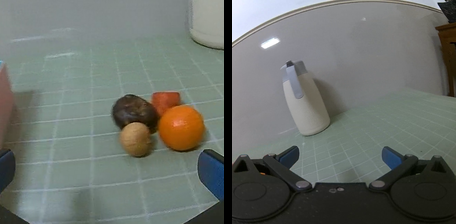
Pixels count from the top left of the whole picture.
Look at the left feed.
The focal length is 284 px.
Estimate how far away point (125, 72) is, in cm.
38.8
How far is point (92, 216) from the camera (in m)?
0.181
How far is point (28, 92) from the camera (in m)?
0.365
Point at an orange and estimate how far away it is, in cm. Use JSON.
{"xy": [181, 127], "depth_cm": 21.8}
